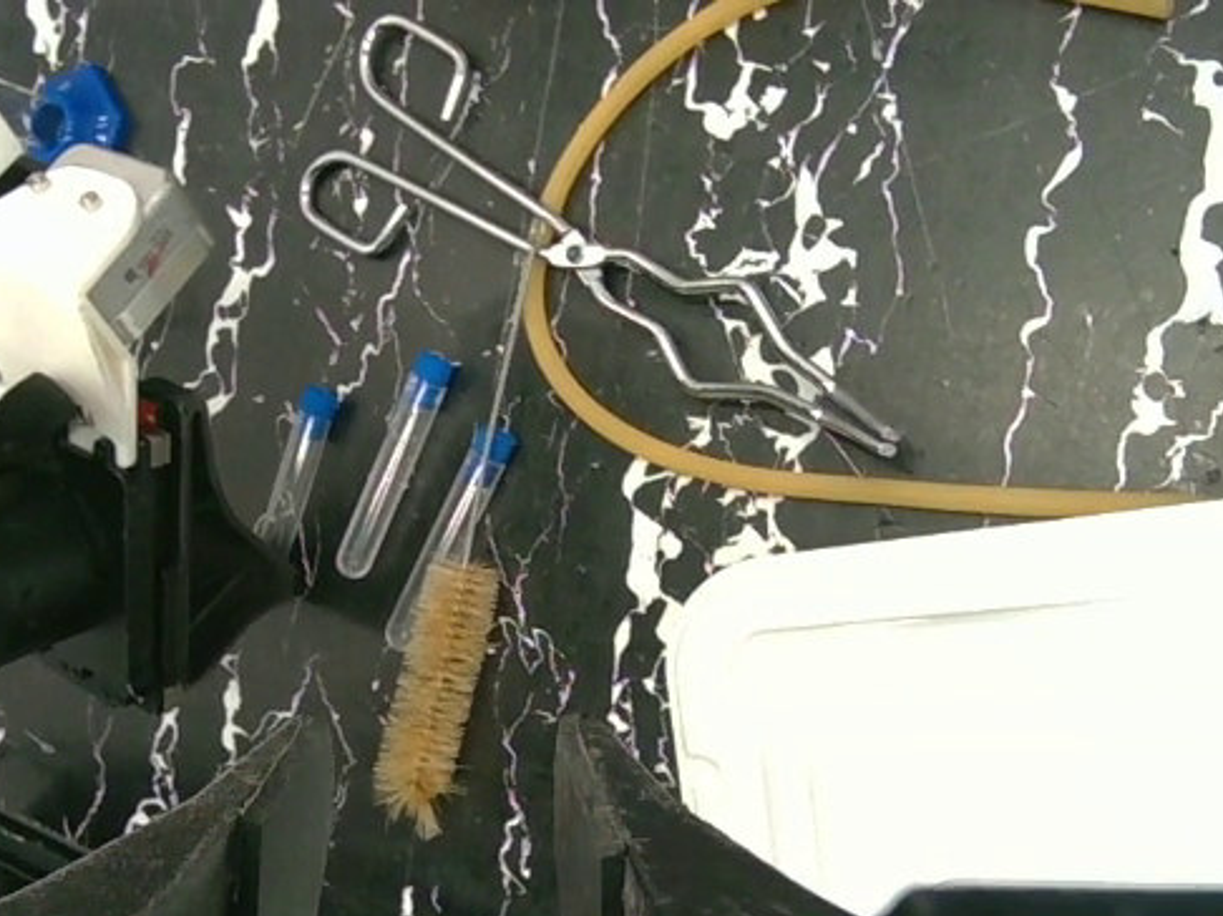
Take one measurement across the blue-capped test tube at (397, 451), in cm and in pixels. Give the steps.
Actual size ≈ 8.6 cm
Edge pixels: (346, 575), (438, 355)
Size in pixels = √((438 − 346)² + (575 − 355)²) = 238 px
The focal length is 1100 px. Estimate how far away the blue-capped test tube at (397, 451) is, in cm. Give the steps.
Distance from the camera = focal length × actual size ÷ size in pixels = 1100 × 8.6 ÷ 238 = 39.7 cm
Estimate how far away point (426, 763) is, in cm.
36.9
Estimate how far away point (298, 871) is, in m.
0.128
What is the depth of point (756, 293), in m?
0.312
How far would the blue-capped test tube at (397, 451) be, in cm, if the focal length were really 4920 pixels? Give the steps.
Distance from the camera = focal length × actual size ÷ size in pixels = 4920 × 8.6 ÷ 238 = 177.8 cm
